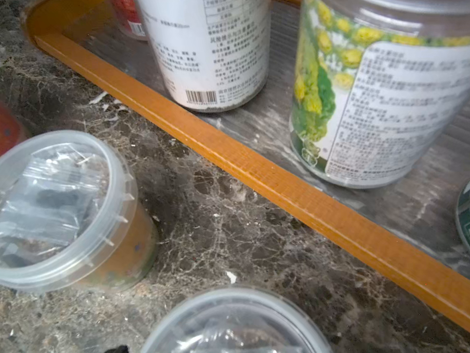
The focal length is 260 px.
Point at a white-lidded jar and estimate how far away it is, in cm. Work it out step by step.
Position in the image: (57, 223)
Edges: (54, 131), (61, 287)
Size in pixels = √((61 − 54)² + (287 − 131)²) = 156 px
Physical size ≈ 6.8 cm
Depth = focal length × physical size / size in pixels = 260 × 6.8 / 156 = 11.3 cm
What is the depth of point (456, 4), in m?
0.070
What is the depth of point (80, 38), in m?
0.251
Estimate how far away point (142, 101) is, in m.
0.189
